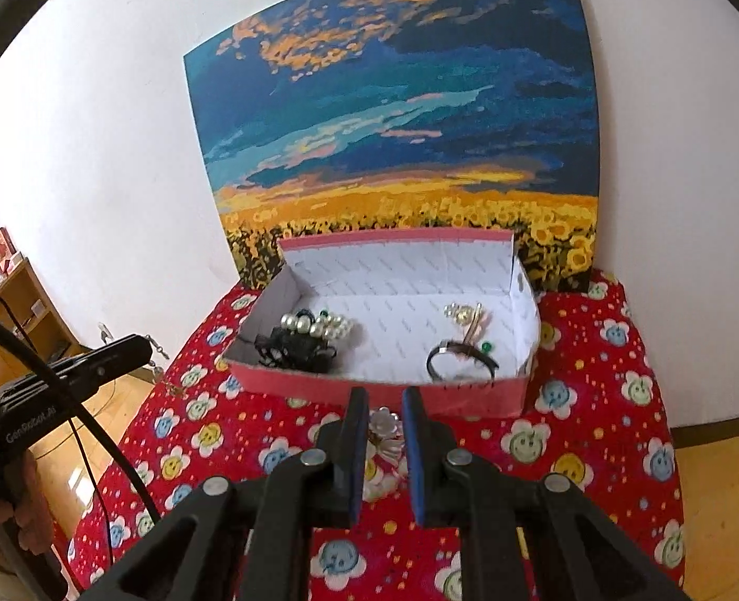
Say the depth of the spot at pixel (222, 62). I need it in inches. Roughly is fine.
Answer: Looks like 12 in.
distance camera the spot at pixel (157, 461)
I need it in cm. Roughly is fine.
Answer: Roughly 25 cm.
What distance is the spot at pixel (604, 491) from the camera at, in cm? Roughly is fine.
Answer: 15 cm, roughly.
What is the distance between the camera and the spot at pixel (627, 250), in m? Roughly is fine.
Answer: It's roughly 0.31 m from the lens.
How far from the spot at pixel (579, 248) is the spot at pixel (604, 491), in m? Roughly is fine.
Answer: Straight line: 0.25 m.
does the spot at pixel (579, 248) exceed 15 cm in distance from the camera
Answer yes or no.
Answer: yes
